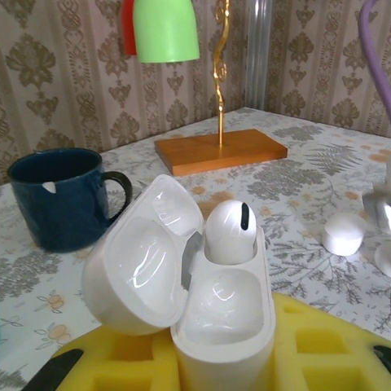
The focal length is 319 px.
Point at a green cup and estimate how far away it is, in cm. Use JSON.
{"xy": [165, 29], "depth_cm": 37.1}
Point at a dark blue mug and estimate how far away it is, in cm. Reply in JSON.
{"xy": [60, 196], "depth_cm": 29.6}
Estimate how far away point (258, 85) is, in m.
0.88
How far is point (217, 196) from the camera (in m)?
0.45
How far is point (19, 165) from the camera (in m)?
0.32
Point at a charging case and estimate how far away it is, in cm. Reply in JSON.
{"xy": [223, 318], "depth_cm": 6.5}
